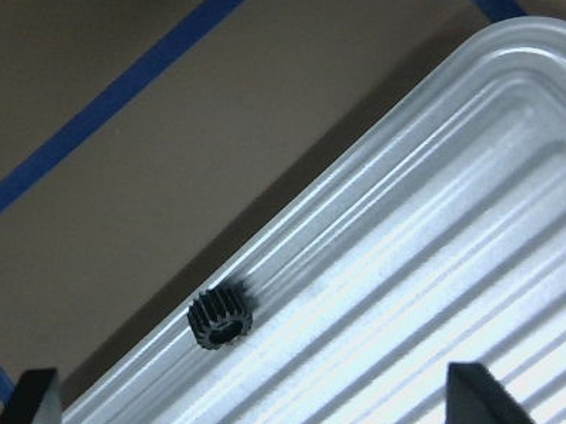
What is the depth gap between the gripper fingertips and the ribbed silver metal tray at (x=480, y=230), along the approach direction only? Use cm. 6.8
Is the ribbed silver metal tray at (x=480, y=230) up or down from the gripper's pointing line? up
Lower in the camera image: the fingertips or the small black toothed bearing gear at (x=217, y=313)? the fingertips
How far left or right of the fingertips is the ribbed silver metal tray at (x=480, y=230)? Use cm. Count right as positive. 8.3
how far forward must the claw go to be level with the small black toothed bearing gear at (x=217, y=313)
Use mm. 70
